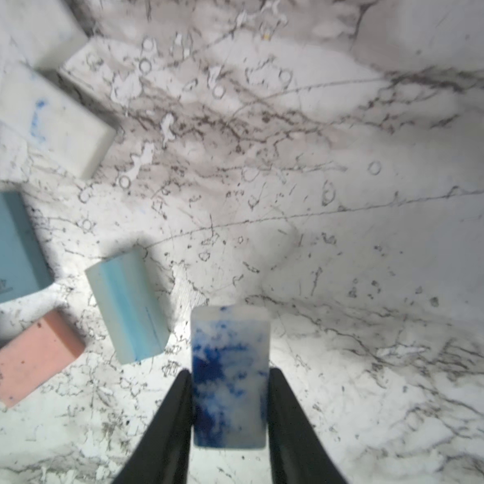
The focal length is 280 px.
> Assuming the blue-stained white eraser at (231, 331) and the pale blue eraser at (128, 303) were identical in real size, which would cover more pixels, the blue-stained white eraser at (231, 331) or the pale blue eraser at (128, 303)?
The blue-stained white eraser.
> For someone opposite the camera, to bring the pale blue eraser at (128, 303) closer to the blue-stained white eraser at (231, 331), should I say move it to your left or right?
Left.
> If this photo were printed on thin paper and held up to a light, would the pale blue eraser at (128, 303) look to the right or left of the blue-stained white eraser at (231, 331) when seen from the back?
Right.
